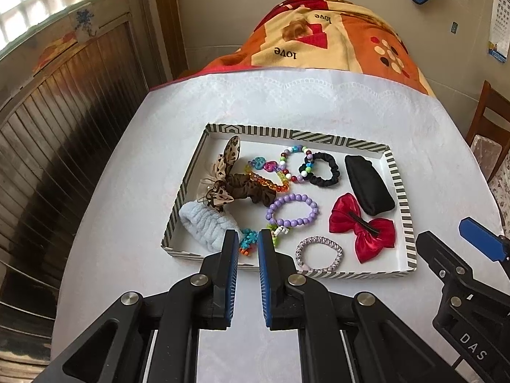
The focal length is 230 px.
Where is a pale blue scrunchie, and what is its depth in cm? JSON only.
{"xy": [205, 223], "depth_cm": 26.3}
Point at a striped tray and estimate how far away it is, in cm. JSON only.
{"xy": [397, 185], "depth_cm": 30.3}
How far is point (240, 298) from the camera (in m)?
0.242
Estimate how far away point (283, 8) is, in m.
0.530
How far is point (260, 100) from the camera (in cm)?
42.5
